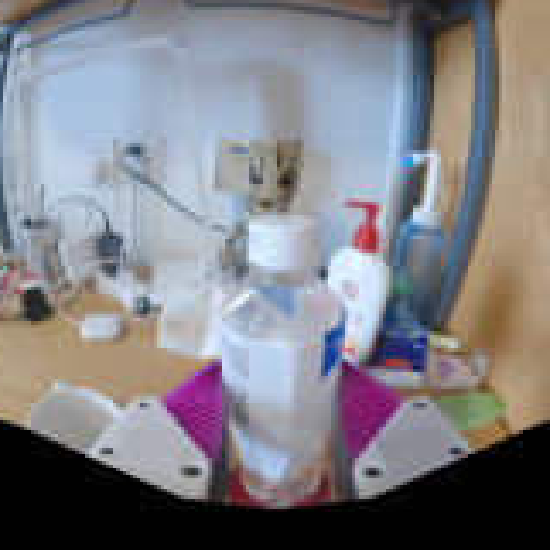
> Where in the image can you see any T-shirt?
Not in the image
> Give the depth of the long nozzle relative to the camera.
About 377 mm
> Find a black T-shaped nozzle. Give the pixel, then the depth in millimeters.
No black T-shaped nozzle in this image
